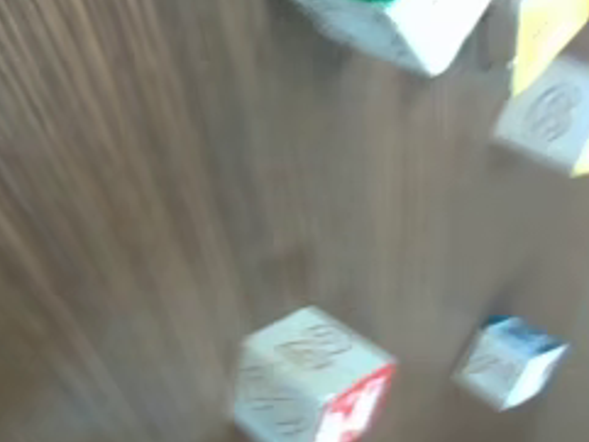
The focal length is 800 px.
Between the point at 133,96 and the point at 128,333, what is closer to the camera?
the point at 133,96

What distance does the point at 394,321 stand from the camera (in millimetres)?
314

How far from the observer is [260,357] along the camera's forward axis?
22.7cm

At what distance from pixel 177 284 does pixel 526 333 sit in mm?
253

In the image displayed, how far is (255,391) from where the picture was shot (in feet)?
0.766

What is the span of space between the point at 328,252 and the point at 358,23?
9.2cm

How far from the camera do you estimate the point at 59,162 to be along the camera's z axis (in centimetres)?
13.9

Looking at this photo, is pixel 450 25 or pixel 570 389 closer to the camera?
pixel 450 25

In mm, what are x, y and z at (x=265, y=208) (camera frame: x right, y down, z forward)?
(-8, -3, 202)

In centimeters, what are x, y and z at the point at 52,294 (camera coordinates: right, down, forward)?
(-4.8, 1.5, 15.4)

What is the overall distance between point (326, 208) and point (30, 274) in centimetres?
10.0

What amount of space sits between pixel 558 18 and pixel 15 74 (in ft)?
0.434

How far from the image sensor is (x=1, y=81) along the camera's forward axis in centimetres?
12.2

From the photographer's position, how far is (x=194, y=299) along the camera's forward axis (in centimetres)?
19.6

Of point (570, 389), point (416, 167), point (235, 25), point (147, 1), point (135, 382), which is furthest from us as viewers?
point (570, 389)

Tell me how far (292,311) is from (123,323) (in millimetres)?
74

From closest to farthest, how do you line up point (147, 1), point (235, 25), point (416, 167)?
point (147, 1) < point (235, 25) < point (416, 167)

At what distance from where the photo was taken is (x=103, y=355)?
176mm

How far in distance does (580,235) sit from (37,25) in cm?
39.2

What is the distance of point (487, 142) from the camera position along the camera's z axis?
29.7cm

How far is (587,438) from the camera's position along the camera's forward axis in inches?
24.65

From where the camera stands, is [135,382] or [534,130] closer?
[135,382]

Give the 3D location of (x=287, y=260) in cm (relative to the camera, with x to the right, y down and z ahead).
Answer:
(-0.3, 1.1, 22.4)
